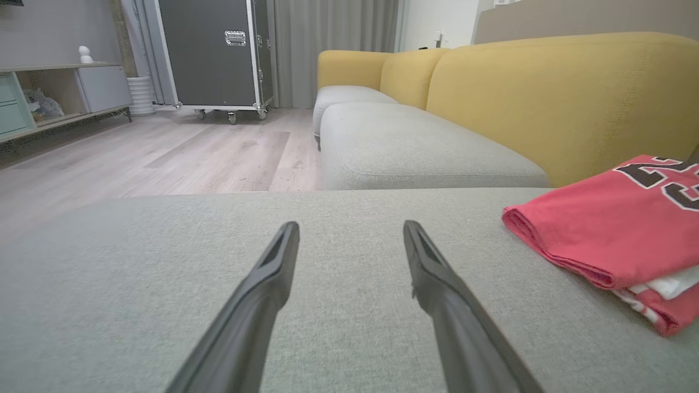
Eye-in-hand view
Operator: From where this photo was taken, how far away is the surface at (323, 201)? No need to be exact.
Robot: The surface at (323, 201) sits about 371 millimetres away.
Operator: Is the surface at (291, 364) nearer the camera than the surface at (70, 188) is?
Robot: yes
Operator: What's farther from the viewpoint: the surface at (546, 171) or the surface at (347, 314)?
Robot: It would be the surface at (546, 171).
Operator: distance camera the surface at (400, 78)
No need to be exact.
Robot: Approximately 1992 millimetres.
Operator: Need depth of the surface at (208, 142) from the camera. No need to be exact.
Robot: Roughly 1876 millimetres from the viewpoint.
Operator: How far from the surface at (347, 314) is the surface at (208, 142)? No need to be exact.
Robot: About 2026 millimetres, straight-line.
